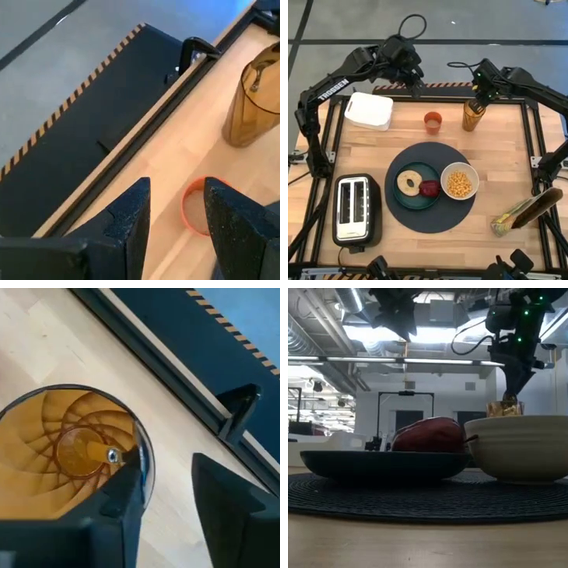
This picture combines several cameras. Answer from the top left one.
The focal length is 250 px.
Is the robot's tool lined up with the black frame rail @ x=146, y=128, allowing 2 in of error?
nope

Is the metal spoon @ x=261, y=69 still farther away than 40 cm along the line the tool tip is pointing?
nope

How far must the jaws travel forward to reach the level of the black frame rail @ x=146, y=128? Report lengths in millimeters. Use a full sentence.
In the gripper's forward direction, the gap from the tips to the black frame rail @ x=146, y=128 measures 346 mm.

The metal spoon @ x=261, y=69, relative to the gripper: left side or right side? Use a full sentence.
For alignment with the metal spoon @ x=261, y=69, the direction of travel is right.

